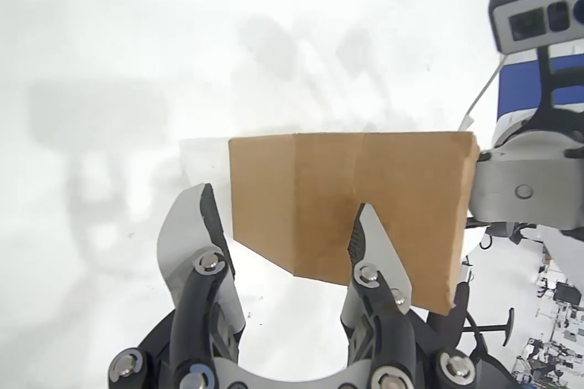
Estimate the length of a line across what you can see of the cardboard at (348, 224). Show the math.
Real span ≈ 15.1 cm
Edges: (233, 225), (464, 223)
Apparent span = √((464 − 233)² + (225 − 223)²) = 231 px
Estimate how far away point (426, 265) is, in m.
0.13
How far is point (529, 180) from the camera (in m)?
0.14
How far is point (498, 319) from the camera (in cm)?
417.2
